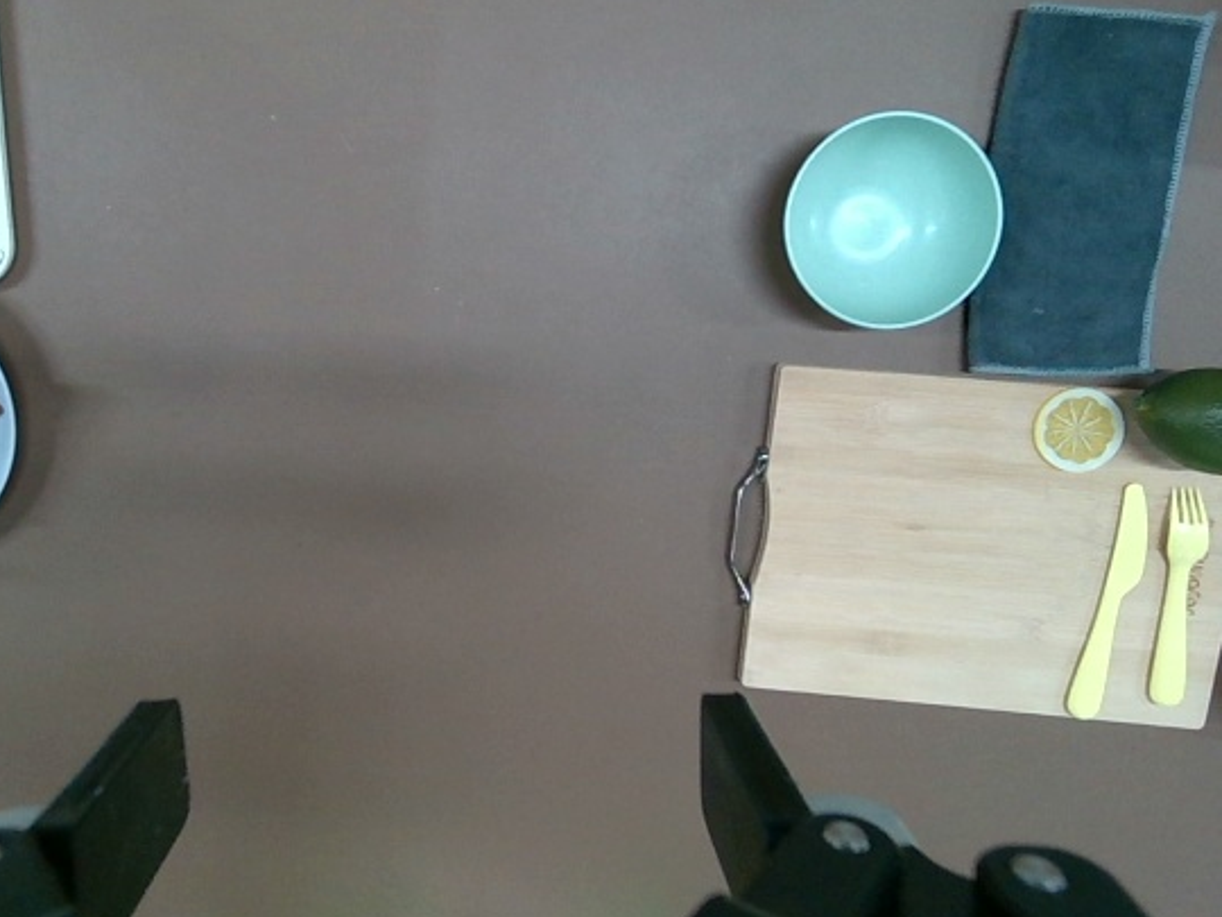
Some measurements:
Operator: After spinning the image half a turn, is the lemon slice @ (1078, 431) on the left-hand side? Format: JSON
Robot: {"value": "yes"}
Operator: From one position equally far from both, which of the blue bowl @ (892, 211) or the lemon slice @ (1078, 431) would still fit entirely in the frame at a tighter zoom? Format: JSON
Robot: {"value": "the lemon slice"}
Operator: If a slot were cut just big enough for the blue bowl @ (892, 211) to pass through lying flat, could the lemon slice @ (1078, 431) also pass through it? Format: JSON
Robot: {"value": "yes"}
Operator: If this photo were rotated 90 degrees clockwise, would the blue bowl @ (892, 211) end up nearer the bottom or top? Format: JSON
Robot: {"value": "bottom"}
